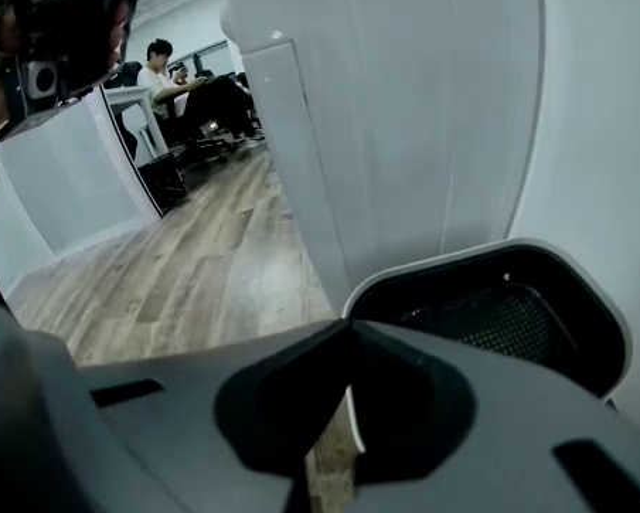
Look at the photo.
Need depth of pixel <283, 47> from the camera. Use cm. Answer in JSON.
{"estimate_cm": 10.3}

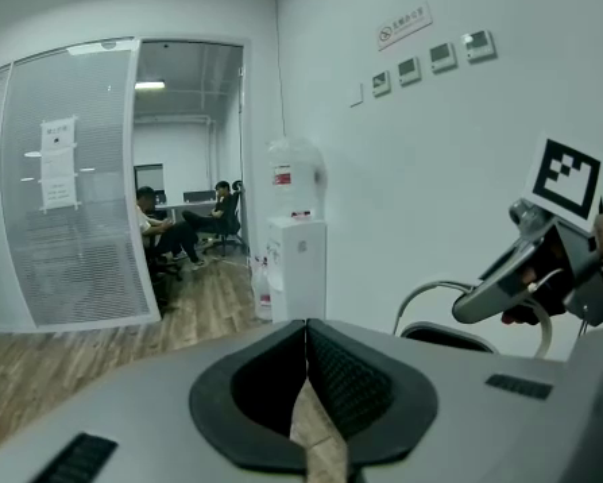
Need depth of pixel <248, 174> from the camera. Use cm. Answer in JSON.
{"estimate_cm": 161.2}

